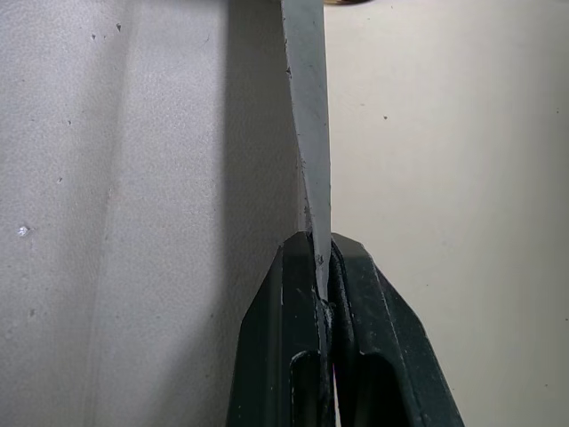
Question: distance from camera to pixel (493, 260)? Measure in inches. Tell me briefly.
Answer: Pixel (493, 260) is at a depth of 4.4 inches.

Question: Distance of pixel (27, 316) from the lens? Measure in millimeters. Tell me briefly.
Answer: The estimated depth of pixel (27, 316) from the camera is 96 millimeters.

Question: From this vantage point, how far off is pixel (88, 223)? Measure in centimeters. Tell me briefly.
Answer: Looking through the camera, pixel (88, 223) is about 10.5 centimeters away.

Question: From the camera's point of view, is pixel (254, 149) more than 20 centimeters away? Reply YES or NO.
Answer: NO

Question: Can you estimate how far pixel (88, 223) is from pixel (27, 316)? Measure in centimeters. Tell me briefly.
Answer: Measured in 3D, the distance from pixel (27, 316) to pixel (88, 223) is 2.9 centimeters.

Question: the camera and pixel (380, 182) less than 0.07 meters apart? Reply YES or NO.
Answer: NO

